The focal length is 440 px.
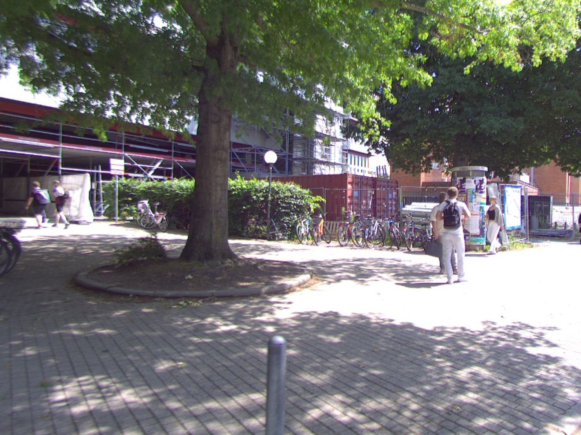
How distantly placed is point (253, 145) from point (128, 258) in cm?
2307

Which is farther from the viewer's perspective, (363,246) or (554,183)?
(554,183)

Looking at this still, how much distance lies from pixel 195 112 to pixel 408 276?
16.5 ft

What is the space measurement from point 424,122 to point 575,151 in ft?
45.7

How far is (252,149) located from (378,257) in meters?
22.5

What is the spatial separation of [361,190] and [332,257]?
7.78 m

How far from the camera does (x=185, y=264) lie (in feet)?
24.3

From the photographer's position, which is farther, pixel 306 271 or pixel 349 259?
pixel 349 259

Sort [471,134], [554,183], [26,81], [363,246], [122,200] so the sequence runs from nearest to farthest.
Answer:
[26,81] < [363,246] < [122,200] < [471,134] < [554,183]

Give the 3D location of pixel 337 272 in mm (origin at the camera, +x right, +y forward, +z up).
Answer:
(947, 8573, -1054)

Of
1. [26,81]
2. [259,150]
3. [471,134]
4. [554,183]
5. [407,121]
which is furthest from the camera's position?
[554,183]

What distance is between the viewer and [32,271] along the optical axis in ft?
27.4

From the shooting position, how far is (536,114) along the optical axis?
892 inches

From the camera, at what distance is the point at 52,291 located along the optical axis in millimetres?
6516

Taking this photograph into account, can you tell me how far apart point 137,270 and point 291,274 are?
2.51 m

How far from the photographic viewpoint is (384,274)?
861cm

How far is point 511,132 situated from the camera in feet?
71.1

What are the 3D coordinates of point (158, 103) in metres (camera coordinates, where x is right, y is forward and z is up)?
(-2.81, 9.65, 2.36)

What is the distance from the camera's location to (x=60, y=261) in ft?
31.0

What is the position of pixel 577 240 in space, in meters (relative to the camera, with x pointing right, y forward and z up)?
(11.71, 16.78, -0.92)

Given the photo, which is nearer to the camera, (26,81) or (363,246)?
(26,81)

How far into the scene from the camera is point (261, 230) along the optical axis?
16.1 metres

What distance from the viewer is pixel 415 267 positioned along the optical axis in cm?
958
